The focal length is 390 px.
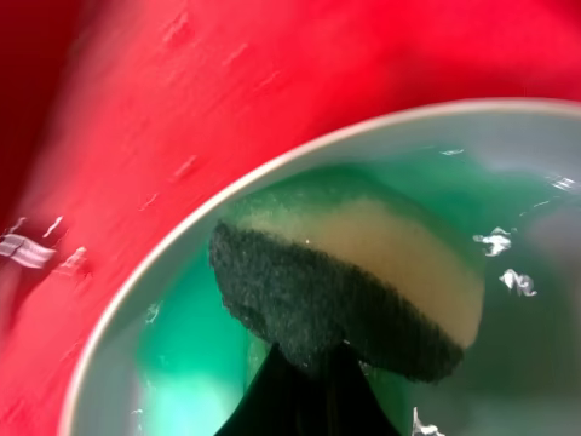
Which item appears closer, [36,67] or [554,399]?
[36,67]

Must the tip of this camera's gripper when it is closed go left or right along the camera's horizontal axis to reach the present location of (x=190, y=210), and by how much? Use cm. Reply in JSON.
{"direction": "left", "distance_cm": 2.8}

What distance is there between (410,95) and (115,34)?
0.215ft

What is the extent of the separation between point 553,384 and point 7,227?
148 mm

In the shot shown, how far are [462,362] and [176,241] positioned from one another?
3.21 inches

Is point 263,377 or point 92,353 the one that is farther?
point 92,353

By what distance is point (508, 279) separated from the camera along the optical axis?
9.7 cm

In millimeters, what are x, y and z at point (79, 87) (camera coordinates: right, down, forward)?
(-46, -28, 87)

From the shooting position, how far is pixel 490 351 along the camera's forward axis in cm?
10.3

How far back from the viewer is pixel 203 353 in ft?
0.338

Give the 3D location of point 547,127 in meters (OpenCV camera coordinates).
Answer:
(0.057, -0.020, 0.084)

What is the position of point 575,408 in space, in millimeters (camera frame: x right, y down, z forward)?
(83, 55, 108)

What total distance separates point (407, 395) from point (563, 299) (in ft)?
0.160

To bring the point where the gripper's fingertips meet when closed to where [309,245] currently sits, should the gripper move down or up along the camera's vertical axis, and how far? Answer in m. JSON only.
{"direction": "up", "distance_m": 0.029}

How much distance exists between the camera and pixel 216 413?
0.108 m

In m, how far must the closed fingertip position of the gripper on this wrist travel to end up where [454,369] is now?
0.040

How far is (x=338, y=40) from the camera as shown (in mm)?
85

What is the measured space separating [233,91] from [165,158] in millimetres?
22

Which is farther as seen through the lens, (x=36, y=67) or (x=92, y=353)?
(x=92, y=353)

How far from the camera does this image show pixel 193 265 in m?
0.097

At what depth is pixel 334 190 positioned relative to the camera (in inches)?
3.38

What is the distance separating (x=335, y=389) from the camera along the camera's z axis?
68 millimetres

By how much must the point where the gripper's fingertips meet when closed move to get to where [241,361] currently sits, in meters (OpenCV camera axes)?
(-0.017, 0.003, 0.007)

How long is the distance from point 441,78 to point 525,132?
0.073ft

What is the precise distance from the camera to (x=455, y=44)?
86 millimetres
